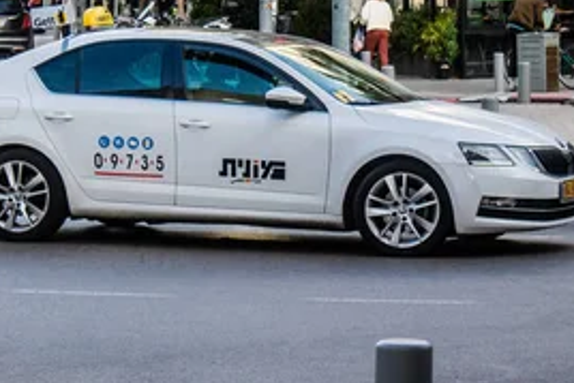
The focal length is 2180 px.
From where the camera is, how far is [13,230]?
1542cm

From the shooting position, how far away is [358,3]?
130 feet

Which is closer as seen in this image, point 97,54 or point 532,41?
point 97,54

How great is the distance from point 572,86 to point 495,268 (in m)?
22.5

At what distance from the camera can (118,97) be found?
15.3 meters

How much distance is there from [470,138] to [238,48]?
182cm

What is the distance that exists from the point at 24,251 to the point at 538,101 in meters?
18.1

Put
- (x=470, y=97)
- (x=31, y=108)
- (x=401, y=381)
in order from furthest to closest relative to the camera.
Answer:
(x=470, y=97)
(x=31, y=108)
(x=401, y=381)

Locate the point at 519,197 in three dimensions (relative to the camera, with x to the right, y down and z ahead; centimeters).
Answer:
(153, 4, 1443)

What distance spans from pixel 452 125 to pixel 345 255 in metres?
1.15

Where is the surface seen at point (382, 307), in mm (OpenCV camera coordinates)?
(526, 638, 12078)

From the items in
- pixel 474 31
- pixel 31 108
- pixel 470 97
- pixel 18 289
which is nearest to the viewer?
pixel 18 289

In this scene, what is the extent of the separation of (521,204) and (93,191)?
3.00 meters

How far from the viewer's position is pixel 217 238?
1583cm

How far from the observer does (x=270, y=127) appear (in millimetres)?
14782

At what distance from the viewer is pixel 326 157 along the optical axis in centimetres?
1465

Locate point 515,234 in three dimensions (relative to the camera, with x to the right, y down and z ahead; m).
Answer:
(1.69, 0.32, 16.22)

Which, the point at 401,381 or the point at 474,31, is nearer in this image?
the point at 401,381

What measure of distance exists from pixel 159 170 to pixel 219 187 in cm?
46

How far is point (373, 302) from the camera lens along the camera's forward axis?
12265 mm

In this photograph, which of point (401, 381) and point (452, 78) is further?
point (452, 78)

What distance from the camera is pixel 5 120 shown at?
50.5ft

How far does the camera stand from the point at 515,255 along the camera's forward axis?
14.8 metres
